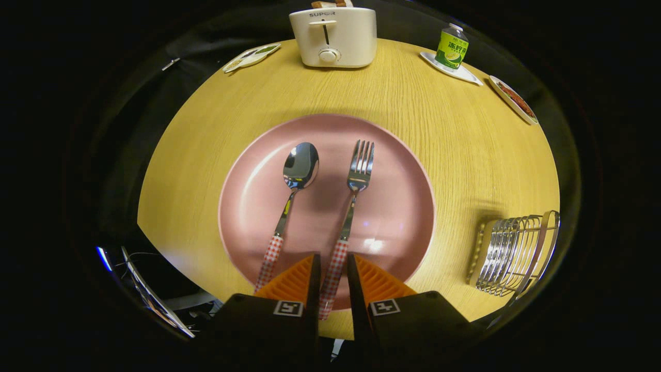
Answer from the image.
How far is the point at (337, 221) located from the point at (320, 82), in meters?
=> About 0.239 m.
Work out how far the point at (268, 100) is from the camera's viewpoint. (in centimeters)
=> About 21.2 cm.
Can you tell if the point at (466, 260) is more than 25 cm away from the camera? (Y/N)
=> N.
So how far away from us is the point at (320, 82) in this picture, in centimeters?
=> About 21.4 cm.
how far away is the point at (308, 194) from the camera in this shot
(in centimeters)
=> About 16.6 cm.
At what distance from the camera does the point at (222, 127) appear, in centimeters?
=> About 20.6 cm.
